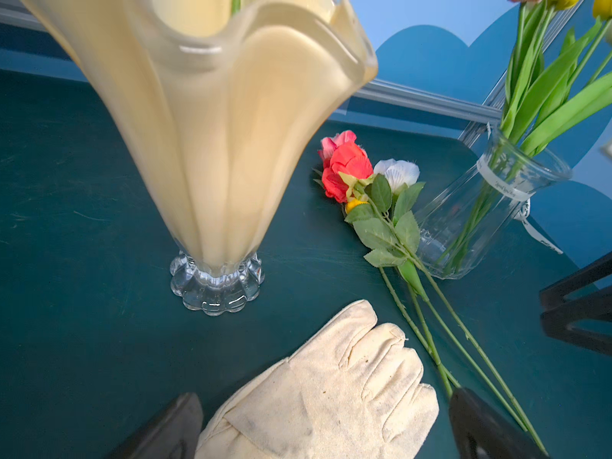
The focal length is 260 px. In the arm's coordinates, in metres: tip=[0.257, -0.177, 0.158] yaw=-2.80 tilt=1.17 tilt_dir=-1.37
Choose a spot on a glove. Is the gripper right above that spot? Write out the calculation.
Glove: pixel (342, 400)
Where the gripper would land: (269, 431)
Offset right in the image ~ 0.064 m
Offset up in the image ~ 0.024 m
Image right, in the arm's axes = (cos(yaw), sin(yaw)) = (cos(-2.80), sin(-2.80)) = (-0.942, -0.335)
Image up, in the arm's axes = (-sin(yaw), cos(yaw)) = (0.335, -0.942)
Move = offset right * image right + offset up * image up = 0.064 * (-0.942, -0.335) + 0.024 * (0.335, -0.942) = (-0.052, -0.044) m
Goal = tip + move = (0.257, -0.177) + (-0.052, -0.044) = (0.205, -0.221) m
Length of the move = sqrt((-0.052)**2 + (-0.044)**2) = 0.068 m
Lined up (within 0.02 m)? 0.068 >= 0.02, so no
